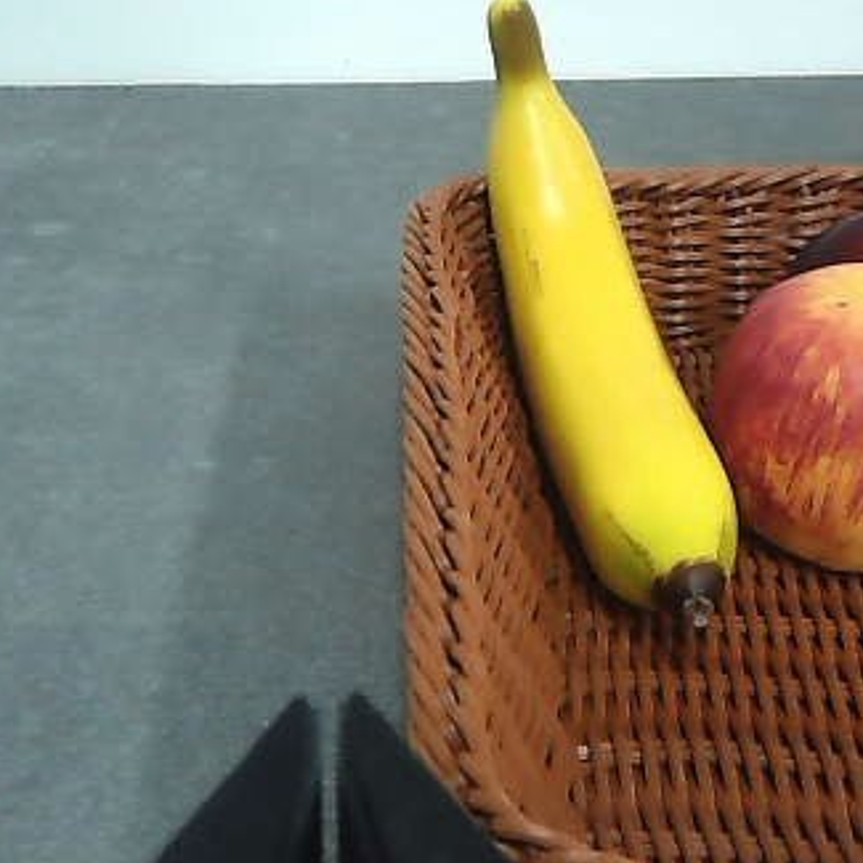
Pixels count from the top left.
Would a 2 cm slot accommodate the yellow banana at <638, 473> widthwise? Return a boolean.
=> false
